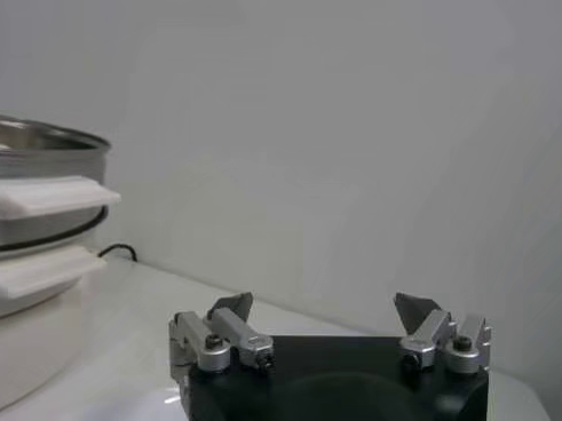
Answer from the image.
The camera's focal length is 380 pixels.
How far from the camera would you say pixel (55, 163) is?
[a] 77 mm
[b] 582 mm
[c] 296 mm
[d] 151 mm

[c]

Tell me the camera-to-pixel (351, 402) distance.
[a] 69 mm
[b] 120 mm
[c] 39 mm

[b]

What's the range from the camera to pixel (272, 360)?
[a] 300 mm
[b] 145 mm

[b]

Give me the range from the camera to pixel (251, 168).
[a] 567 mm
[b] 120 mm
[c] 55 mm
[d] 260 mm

[a]

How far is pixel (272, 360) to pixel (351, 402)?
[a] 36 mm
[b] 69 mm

[a]

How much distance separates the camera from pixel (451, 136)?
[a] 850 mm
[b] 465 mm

[b]

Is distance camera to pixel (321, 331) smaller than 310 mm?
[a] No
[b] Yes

[a]

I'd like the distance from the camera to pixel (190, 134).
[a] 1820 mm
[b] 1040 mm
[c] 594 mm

[c]

